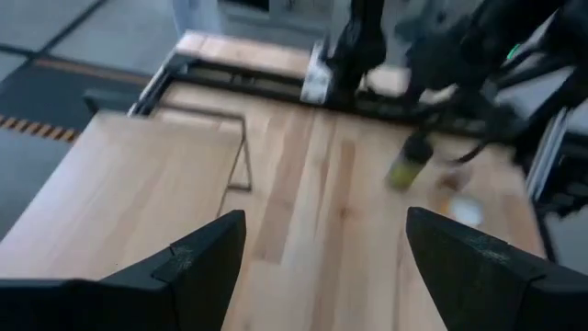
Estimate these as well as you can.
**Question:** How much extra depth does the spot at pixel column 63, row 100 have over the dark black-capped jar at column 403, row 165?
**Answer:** Roughly 1.211 metres.

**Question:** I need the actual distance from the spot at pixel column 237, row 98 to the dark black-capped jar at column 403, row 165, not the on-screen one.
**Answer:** Roughly 0.362 metres.

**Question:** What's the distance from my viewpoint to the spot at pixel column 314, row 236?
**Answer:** Roughly 0.469 metres.

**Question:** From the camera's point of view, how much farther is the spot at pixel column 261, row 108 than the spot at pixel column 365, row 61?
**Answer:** Roughly 0.101 metres.

